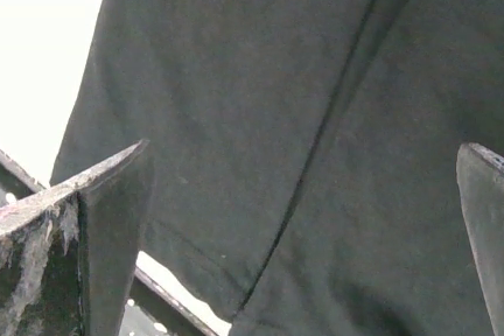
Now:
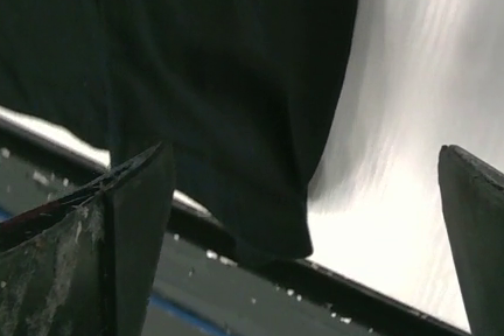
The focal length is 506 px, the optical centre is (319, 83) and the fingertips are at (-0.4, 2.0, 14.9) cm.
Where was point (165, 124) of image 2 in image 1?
[300, 325]
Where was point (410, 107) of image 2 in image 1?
out of view
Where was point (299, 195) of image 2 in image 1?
out of view
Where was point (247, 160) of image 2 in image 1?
out of view
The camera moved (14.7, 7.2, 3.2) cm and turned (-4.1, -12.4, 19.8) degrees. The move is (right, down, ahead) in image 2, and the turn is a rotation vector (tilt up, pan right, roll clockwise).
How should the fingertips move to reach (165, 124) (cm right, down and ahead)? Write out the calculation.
Match in image 1: (300, 325)
Lens distortion: small
With the camera's turn undone = (300, 325) rotated by (4.1, 12.4, -19.8) degrees = (485, 263)
Parallax in x = 485 − 165 = 320 px
Pixels from centre = 485 − 319 = 166 px
Depth = (focal length × move right − pixels from centre × move ahead) / parallax = (506 × 14.7 − 166 × 3.2) / 320 = (7438.2 − 531.2) / 320 = 6907 / 320 = 21.6 cm
Right of the camera = (x − centre x) × depth / focal length = (165 − 319) × 21.6 / 506 = -6.6 cm
Down from the camera = (y − centre y) × depth / focal length = (124 − 83) × 21.6 / 506 = 1.8 cm
From the fingertips = (right, down, depth) − fingertips = (-6.6, 1.8, 21.6) − (-0.4, 2.0, 14.9) = (-6.2, -0.2, 6.7) cm
Would the fingertips close on that exact spot? no
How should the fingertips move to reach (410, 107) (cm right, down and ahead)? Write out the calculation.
Match in image 1: out of view, so can't triangulate
Depth ≈ 17.4 cm
Right of the camera = (x − centre x) × depth / focal length = (410 − 319) × 17.4 / 506 = 3.1 cm
Down from the camera = (y − centre y) × depth / focal length = (107 − 83) × 17.4 / 506 = 0.8 cm
From the fingertips = (right, down, depth) − fingertips = (3.1, 0.8, 17.4) − (-0.4, 2.0, 14.9) = (3.5, -1.2, 2.5) cm
Would the fingertips close on that exact spot? no
